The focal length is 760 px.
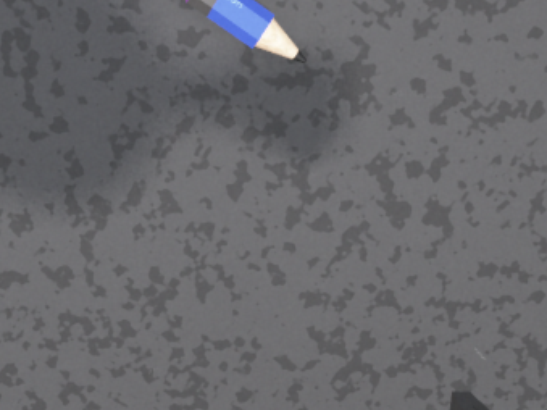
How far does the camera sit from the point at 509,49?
0.223 m

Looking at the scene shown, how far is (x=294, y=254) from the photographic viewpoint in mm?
232

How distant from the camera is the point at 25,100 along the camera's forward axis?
21.5cm

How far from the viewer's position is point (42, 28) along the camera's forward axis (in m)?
0.211
